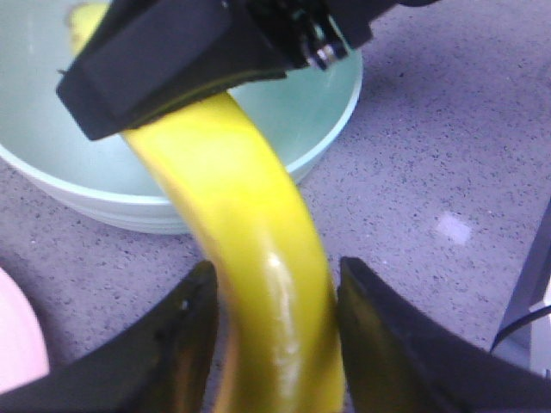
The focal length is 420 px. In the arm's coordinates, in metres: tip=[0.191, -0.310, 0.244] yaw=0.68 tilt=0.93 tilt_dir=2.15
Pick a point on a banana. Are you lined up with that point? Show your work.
Banana: at (217, 168)
Going straight down, the gripper lands at: (274, 310)
Error right in the image ≈ -0.019 m
Error up in the image ≈ 0.034 m
Image right, in the arm's axes = (cos(yaw), sin(yaw)) = (cos(0.68), sin(0.68)) = (0.778, 0.629)
Image up, in the arm's axes = (-sin(yaw), cos(yaw)) = (-0.629, 0.778)
Move = error right * image right + error up * image up = -0.019 * (0.778, 0.629) + 0.034 * (-0.629, 0.778) = (-0.036, 0.015) m
Target = tip + move = (0.191, -0.310) + (-0.036, 0.015) = (0.155, -0.295) m
Distance to move = sqrt((-0.036)^2 + 0.015^2) = 0.039 m
Lined up (within 0.02 m)? 0.039 >= 0.02, so no
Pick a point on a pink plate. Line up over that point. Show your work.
Pink plate: at (23, 356)
Going straight down, the gripper lands at: (274, 310)
Error right in the image ≈ -0.099 m
Error up in the image ≈ 0.004 m
Image right, in the arm's axes = (cos(yaw), sin(yaw)) = (cos(0.68), sin(0.68)) = (0.778, 0.629)
Image up, in the arm's axes = (-sin(yaw), cos(yaw)) = (-0.629, 0.778)
Move = error right * image right + error up * image up = -0.099 * (0.778, 0.629) + 0.004 * (-0.629, 0.778) = (-0.080, -0.059) m
Target = tip + move = (0.191, -0.310) + (-0.080, -0.059) = (0.111, -0.369) m
Distance to move = sqrt((-0.080)^2 + (-0.059)^2) = 0.099 m
Lined up before the move (within 0.02 m)? 0.099 >= 0.02, so no
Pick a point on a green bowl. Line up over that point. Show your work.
Green bowl: at (301, 111)
Going straight down, the gripper lands at: (274, 310)
Error right in the image ≈ 0.031 m
Error up in the image ≈ 0.159 m
Image right, in the arm's axes = (cos(yaw), sin(yaw)) = (cos(0.68), sin(0.68)) = (0.778, 0.629)
Image up, in the arm's axes = (-sin(yaw), cos(yaw)) = (-0.629, 0.778)
Move = error right * image right + error up * image up = 0.031 * (0.778, 0.629) + 0.159 * (-0.629, 0.778) = (-0.076, 0.143) m
Target = tip + move = (0.191, -0.310) + (-0.076, 0.143) = (0.115, -0.167) m
Distance to move = sqrt((-0.076)^2 + 0.143^2) = 0.162 m
Lined up before the move (within 0.02 m)? 0.162 >= 0.02, so no
